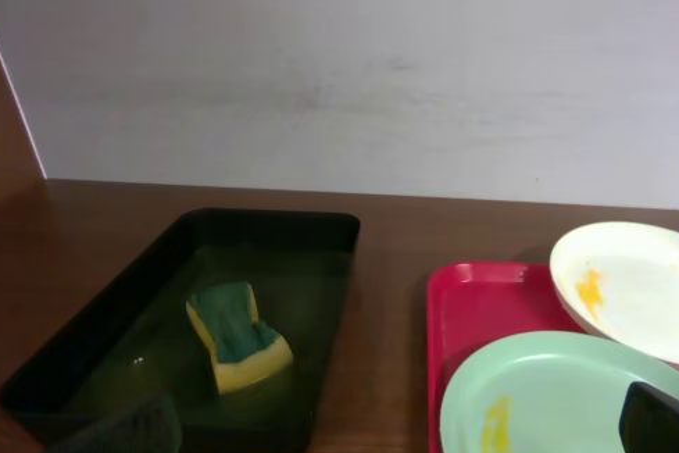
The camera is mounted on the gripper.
- Check the distance from my fingertips to the white plate at (x=657, y=292). Answer in a sentence.
- Distance is 39.9 cm.
- What is the Euclidean distance from the gripper fingertips to the tray at (x=493, y=300)? Answer in a sentence.
- I'd put it at 33.4 cm.
